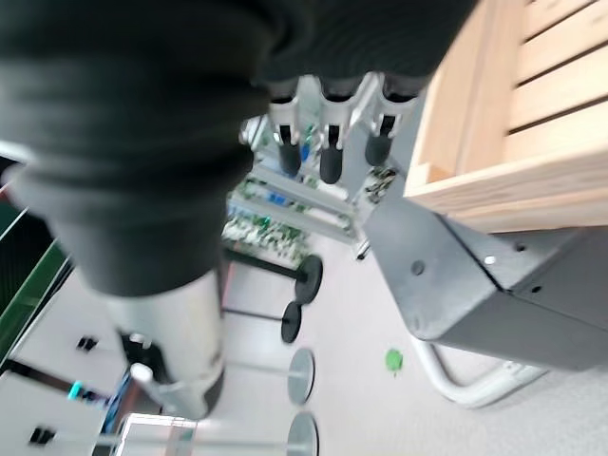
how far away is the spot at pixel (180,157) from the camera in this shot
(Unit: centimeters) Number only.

6.8

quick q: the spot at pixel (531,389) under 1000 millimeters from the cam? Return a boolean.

True

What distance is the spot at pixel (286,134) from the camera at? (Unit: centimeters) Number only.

18.3

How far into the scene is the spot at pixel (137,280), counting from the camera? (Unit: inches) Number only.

5.1

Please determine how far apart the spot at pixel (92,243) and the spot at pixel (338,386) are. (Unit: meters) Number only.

1.283

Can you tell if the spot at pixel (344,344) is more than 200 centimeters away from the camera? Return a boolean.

False

